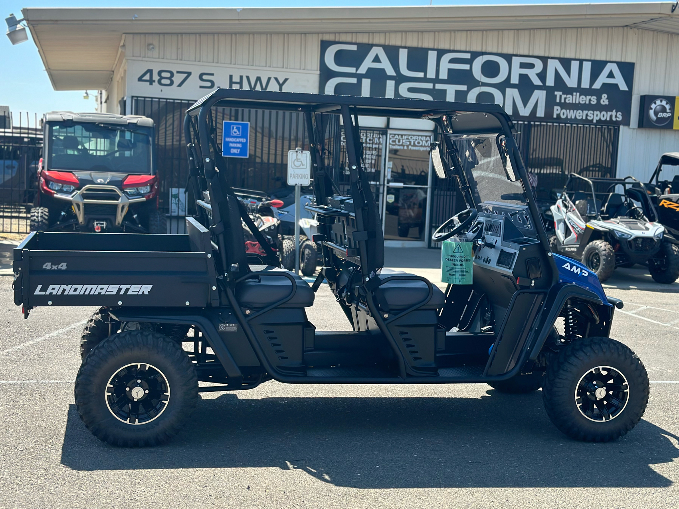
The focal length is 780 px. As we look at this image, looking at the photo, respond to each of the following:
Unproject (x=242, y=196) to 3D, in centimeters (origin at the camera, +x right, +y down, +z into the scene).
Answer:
(-162, -96, 1304)

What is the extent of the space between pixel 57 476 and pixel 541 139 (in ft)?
50.8

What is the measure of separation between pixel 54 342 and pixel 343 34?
1150cm

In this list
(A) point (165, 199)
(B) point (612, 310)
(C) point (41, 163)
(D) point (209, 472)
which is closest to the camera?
(D) point (209, 472)

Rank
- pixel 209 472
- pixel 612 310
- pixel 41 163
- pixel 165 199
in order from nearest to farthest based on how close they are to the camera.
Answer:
pixel 209 472
pixel 612 310
pixel 41 163
pixel 165 199

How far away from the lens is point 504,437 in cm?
510

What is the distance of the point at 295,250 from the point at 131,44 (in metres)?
7.18

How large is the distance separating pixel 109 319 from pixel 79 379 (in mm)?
668

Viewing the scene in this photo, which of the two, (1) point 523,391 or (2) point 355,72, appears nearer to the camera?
(1) point 523,391

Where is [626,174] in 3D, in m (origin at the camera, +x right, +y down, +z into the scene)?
(6.76, -1.88, 18.40)

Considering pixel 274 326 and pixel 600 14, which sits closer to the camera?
pixel 274 326

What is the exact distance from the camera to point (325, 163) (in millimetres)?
5513

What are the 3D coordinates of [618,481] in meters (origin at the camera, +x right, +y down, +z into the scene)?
(1.58, 1.28, 4.41)

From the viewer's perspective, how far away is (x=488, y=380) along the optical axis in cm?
499

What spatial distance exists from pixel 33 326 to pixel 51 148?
213 inches

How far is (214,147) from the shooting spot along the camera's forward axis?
4841mm

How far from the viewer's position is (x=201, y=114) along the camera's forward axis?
4612 millimetres

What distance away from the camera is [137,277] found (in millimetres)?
4585

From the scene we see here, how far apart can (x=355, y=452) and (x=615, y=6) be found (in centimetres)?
1498

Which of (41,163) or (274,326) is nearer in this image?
(274,326)

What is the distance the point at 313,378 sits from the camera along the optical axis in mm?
4783

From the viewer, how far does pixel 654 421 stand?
5.57 m

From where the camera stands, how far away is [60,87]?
33.3 metres
